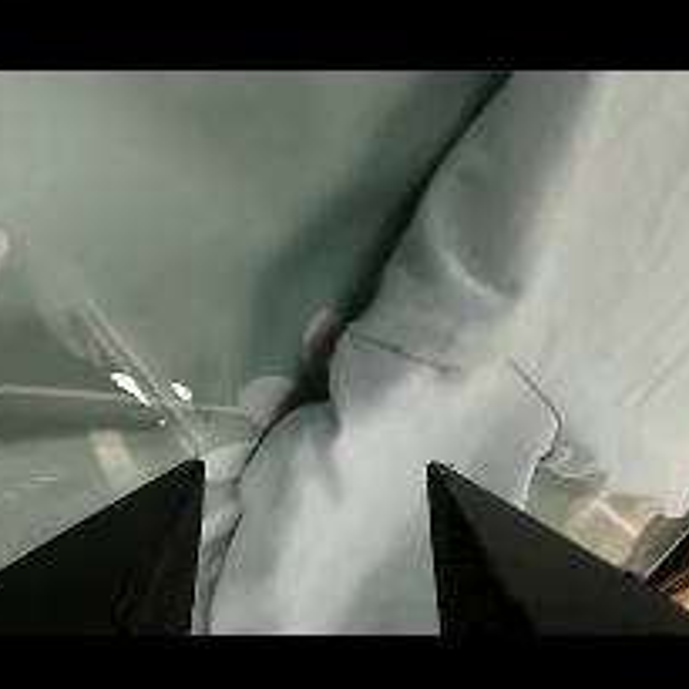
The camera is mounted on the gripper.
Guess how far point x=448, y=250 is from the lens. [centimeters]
About 20.9 centimeters from the camera.
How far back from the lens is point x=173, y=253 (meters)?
Maybe 0.153 meters.
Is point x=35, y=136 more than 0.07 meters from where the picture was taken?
yes
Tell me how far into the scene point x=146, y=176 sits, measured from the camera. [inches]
5.5 inches, roughly.
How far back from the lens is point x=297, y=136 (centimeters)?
15.5 centimeters or so.
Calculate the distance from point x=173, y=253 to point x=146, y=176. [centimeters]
Around 1.9 centimeters.
